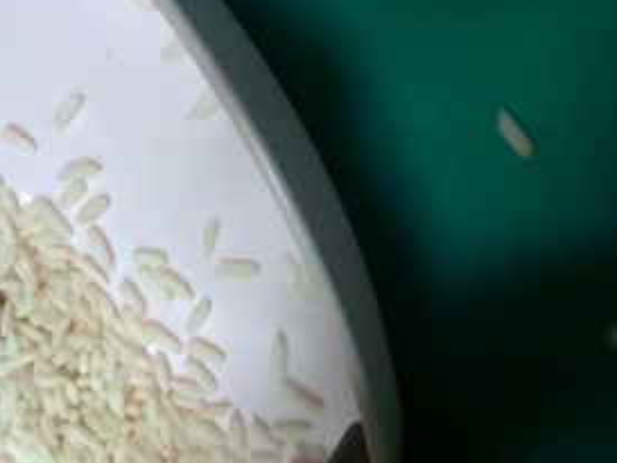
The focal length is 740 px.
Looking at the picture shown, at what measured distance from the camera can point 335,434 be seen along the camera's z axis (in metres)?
0.10

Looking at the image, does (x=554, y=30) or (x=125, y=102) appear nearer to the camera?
(x=554, y=30)

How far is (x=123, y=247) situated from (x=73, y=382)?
25mm

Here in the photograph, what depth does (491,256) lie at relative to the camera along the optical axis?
3.22 inches

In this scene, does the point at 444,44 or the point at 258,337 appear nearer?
the point at 444,44

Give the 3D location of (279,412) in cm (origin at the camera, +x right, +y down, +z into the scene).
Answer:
(-0.4, 2.4, 9.9)

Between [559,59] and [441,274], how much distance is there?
0.03 meters

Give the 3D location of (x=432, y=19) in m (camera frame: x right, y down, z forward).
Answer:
(0.013, -0.022, 0.076)

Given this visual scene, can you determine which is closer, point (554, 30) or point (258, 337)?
point (554, 30)

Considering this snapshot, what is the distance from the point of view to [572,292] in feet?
0.26

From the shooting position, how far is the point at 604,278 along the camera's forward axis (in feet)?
0.25

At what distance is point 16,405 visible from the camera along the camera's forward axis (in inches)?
4.64

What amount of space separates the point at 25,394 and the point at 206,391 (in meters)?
0.03

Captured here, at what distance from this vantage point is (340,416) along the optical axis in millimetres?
95

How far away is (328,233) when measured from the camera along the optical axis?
85 millimetres

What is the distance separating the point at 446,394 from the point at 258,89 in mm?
44

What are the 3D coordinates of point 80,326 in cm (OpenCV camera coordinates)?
(-3.2, 1.3, 10.8)

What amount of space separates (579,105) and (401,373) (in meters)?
0.04

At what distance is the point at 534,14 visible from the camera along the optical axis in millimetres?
70

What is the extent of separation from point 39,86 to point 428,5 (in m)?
0.05

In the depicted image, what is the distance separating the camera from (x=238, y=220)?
0.298 feet
